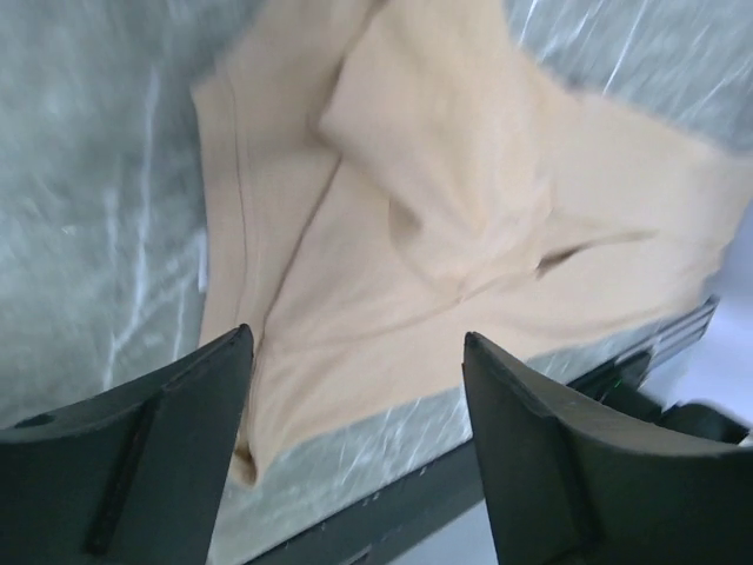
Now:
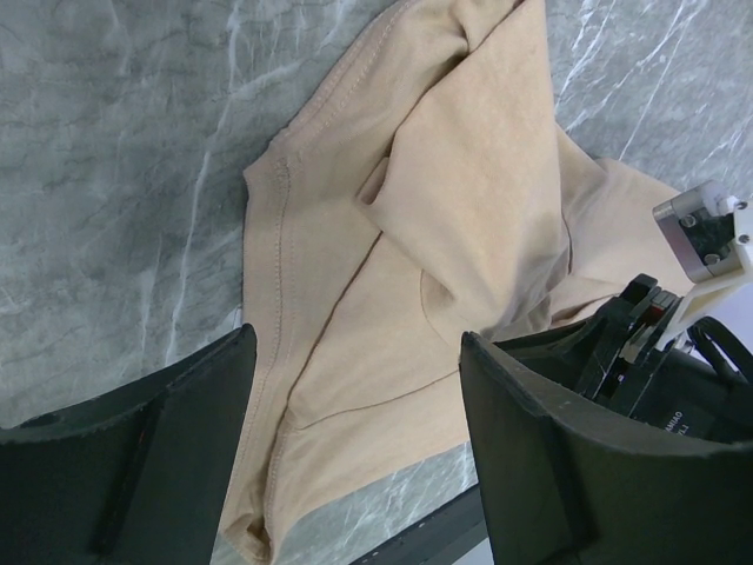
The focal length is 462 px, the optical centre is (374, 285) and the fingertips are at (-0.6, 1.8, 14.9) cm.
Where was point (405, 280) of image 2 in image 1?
[372, 209]
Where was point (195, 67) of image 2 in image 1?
out of view
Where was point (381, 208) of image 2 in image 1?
[338, 133]
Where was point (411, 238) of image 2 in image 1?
[373, 165]
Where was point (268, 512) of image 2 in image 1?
[251, 434]
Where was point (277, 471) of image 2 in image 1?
[256, 394]
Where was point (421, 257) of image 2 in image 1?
[387, 185]
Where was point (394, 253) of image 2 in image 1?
[357, 180]
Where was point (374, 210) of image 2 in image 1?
[331, 134]
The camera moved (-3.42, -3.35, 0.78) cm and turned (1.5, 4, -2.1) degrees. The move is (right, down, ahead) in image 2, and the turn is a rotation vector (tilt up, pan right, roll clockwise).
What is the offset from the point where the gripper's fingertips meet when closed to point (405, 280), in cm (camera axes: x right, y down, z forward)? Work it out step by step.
Same point in image 1: (372, 209)
Lens distortion: small
Without the rotation = (372, 209) rotated by (-1.5, -4, 2.1) degrees = (342, 221)
Parallax in x = 342 - 405 = -63 px
Pixels from centre = 342 - 374 = -32 px
Depth = (focal length * move right - pixels from centre * move ahead) / parallax = (462 * (-3.42) - (-32) * 0.78) / (-63) = (-1580.04 - (-24.96)) / (-63) = -1555.08 / (-63) = 24.7 cm
Right of the camera = (x - centre x) * depth / focal length = (405 - 374) * 24.7 / 462 = 1.7 cm
Down from the camera = (y - centre y) * depth / focal length = (280 - 285) * 24.7 / 462 = -0.3 cm
From the fingertips = (right, down, depth) - fingertips = (1.7, -0.3, 24.7) - (-0.6, 1.8, 14.9) = (2.3, -2.1, 9.8) cm
Between the fingers? no
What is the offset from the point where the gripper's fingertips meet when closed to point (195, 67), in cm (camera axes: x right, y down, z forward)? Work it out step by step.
Same point in image 1: out of view, so can't triangulate
Depth ~ 15.2 cm
Right of the camera ~ -6.0 cm
Down from the camera ~ -7.3 cm
From the fingertips = (right, down, depth) - fingertips = (-6.0, -7.3, 15.2) - (-0.6, 1.8, 14.9) = (-5.4, -9.1, 0.3) cm
Between the fingers? no
